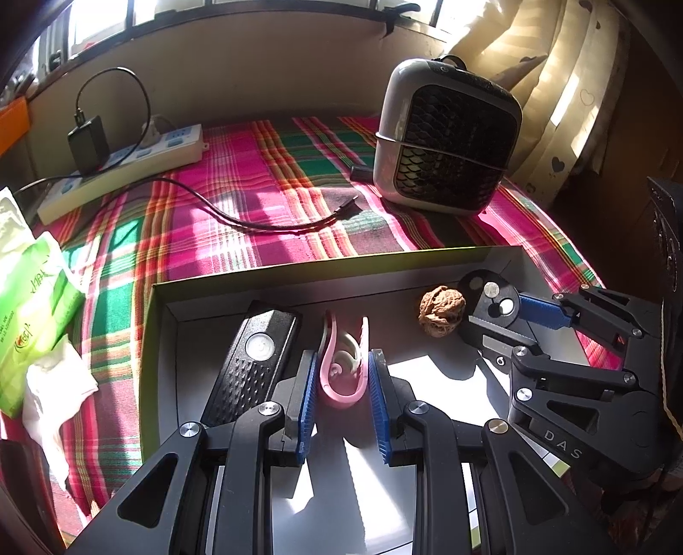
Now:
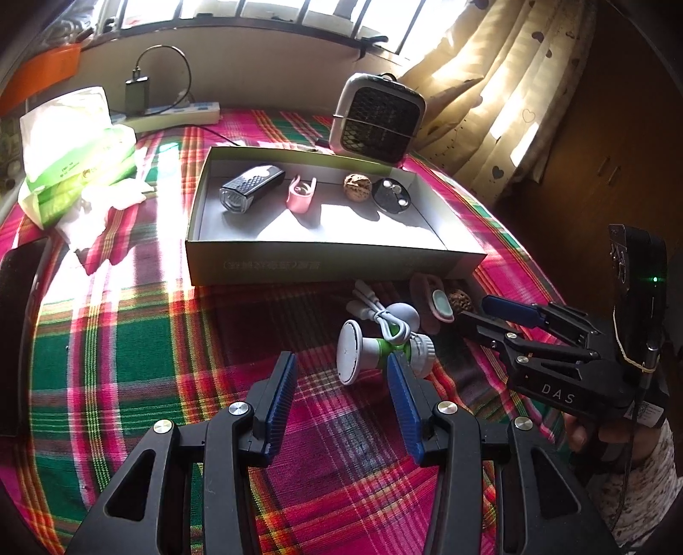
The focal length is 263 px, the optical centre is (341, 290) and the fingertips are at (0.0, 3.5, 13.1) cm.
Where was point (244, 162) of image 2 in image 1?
[227, 296]
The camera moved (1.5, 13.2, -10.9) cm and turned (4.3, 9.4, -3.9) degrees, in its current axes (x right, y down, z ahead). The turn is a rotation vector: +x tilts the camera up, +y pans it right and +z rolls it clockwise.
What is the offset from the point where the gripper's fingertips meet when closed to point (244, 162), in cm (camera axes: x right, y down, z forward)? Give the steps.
Match in image 1: (227, 296)
Lens distortion: too large to triangulate
Depth by eye ≈ 22.2 cm
Right of the camera ≈ -9.4 cm
Down from the camera ≈ -12.5 cm
From the fingertips = (right, down, depth) − fingertips = (-9.4, -12.5, 22.2) − (0.0, 3.5, 13.1) = (-9.4, -16.0, 9.1) cm
Between the fingers? no
